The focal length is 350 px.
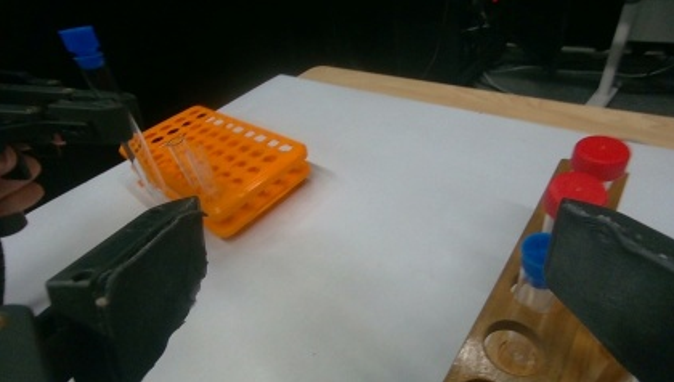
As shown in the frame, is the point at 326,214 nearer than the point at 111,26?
Yes

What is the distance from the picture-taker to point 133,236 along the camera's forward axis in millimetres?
68

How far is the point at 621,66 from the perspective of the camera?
5.303 ft

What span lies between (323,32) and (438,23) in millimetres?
529

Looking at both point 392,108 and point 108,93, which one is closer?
point 108,93

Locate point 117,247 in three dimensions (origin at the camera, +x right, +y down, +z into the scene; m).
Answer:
(-0.040, 0.010, 0.064)

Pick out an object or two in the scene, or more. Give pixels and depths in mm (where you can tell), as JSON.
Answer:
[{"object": "clear uncapped tube", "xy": [188, 167]}, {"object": "blue-capped tube", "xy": [535, 256], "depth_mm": 131}]

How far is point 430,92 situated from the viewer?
1.774 ft

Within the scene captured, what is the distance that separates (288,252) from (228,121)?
0.221m

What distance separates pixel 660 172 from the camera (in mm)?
306

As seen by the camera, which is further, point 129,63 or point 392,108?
point 129,63

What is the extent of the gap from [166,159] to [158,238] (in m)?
0.379

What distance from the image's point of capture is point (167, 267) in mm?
72

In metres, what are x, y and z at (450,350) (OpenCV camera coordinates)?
(0.074, 0.104, 0.226)

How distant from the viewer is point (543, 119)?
43.3cm

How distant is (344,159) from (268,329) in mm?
217

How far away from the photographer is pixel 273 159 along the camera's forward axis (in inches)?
14.42

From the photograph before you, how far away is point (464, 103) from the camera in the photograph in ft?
1.632
